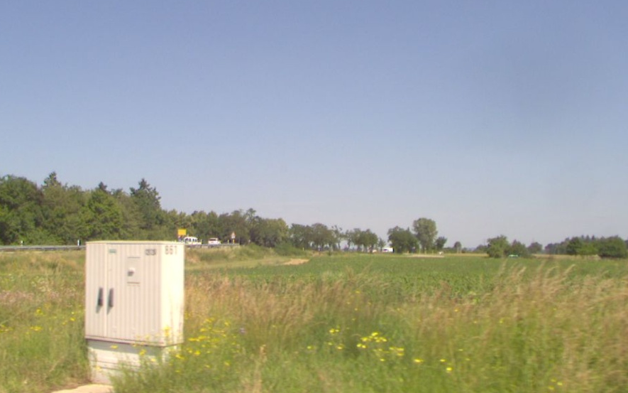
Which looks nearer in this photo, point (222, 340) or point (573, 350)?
point (573, 350)

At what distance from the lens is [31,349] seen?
7510 mm

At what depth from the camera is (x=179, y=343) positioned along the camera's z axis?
719cm

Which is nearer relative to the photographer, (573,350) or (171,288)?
(573,350)

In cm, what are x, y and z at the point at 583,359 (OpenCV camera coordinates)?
(226, 134, 620)

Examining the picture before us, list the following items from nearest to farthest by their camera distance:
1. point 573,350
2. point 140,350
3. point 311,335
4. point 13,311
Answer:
point 573,350
point 140,350
point 311,335
point 13,311

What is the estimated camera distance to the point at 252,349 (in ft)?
24.8

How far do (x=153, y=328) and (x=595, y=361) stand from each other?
13.8 feet

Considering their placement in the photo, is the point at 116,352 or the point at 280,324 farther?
the point at 280,324

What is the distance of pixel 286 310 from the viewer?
8.70 meters

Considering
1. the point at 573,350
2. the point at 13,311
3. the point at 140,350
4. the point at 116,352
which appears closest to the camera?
the point at 573,350

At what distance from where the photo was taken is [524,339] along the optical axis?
7.36 metres

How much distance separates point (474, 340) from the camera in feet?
25.2

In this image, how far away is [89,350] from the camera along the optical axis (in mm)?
7667

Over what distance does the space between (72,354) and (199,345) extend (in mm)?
1642

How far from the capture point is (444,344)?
7.38 m

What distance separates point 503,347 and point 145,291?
3.75 meters

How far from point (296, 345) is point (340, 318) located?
25.2 inches

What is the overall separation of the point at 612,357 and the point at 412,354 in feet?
6.65

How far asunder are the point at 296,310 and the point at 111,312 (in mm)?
2100

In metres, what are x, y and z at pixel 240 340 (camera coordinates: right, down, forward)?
(-0.82, 1.53, 7.59)

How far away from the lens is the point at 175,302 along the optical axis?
7391mm

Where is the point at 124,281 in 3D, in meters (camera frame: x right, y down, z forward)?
(-2.10, 0.89, 7.47)
